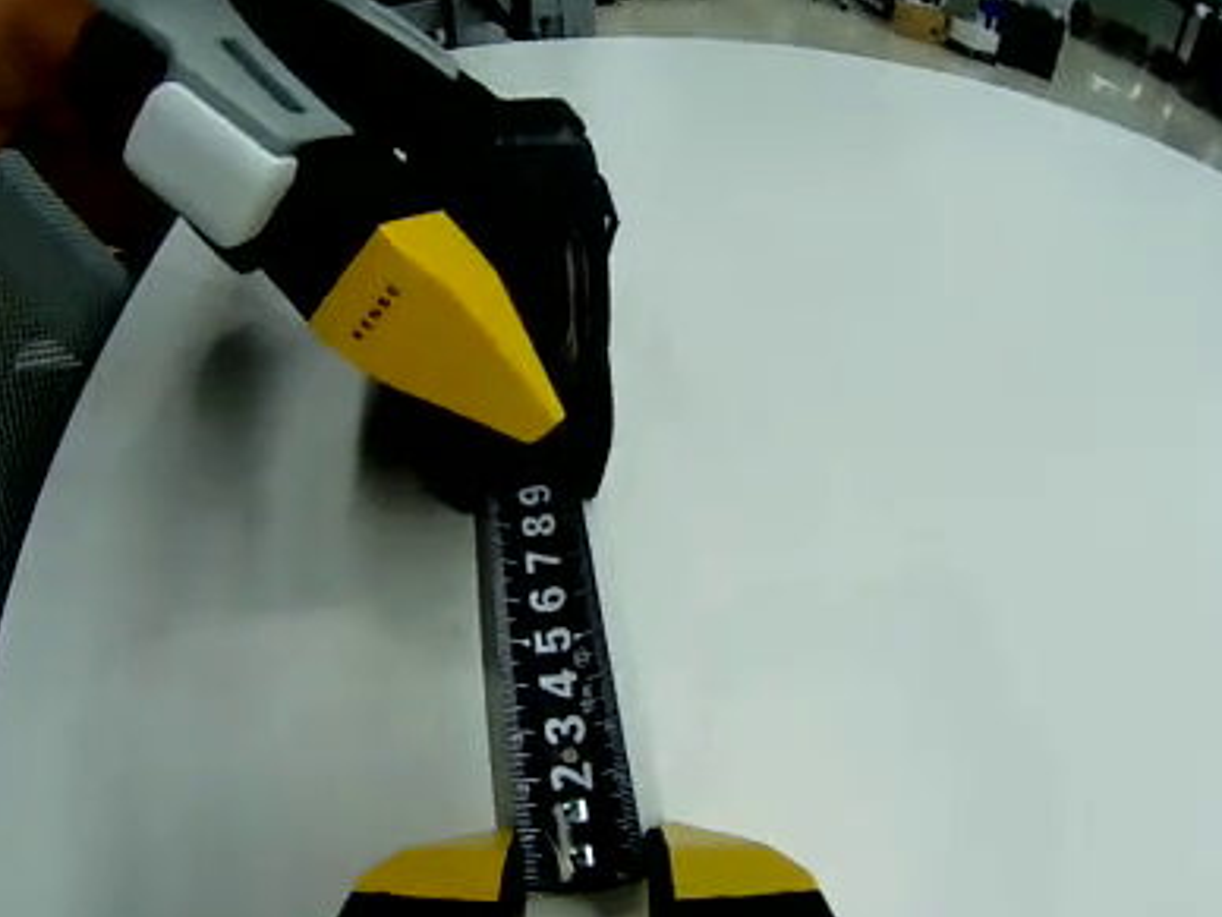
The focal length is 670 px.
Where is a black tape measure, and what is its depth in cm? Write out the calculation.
Position in the image: (559, 742)
Edges: (489, 702), (613, 679)
Size in the image = sqrt((613 - 489)^2 + (702 - 679)^2) = 126 px
True size: about 2.5 cm
Depth = focal length * true size / size in the image = 670 * 2.5 / 126 = 13.3 cm
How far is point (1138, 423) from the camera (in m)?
0.194
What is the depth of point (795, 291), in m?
0.228
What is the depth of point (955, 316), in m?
0.224
